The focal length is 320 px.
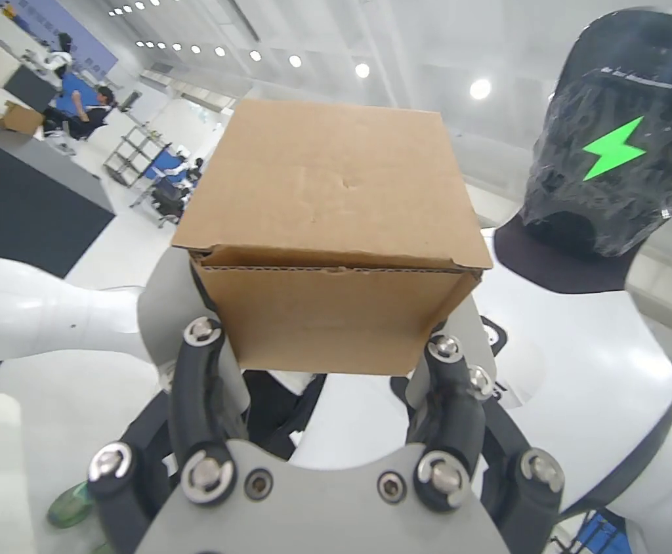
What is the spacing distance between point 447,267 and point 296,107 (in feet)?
0.28

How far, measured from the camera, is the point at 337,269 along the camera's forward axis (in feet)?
0.27

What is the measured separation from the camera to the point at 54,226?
836 millimetres

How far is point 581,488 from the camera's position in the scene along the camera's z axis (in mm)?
214

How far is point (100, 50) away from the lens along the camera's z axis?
5.14 metres

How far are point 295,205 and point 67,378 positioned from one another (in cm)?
193.9

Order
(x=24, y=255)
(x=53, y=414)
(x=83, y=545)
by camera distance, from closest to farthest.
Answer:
(x=24, y=255), (x=83, y=545), (x=53, y=414)

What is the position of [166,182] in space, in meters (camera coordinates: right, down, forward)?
(-3.012, -1.671, 5.353)

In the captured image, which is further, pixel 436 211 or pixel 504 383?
pixel 504 383

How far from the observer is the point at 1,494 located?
35.5 centimetres

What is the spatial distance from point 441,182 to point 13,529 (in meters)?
0.60

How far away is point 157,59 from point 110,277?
5.92m

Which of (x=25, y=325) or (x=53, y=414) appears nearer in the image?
(x=25, y=325)

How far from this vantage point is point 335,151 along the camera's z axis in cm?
10.3

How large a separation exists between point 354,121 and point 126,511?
13.1 cm

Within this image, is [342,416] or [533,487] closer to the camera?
[533,487]

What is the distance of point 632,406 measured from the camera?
0.707 ft

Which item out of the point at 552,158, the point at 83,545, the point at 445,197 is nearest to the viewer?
the point at 445,197

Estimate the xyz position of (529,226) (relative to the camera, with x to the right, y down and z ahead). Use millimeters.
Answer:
(207, -55, 337)

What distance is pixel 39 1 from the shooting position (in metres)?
4.28

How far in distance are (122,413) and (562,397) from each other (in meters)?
1.85

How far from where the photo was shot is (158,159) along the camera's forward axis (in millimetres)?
5558

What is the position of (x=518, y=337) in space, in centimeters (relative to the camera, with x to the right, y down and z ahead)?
(13.5, 4.5, 23.4)
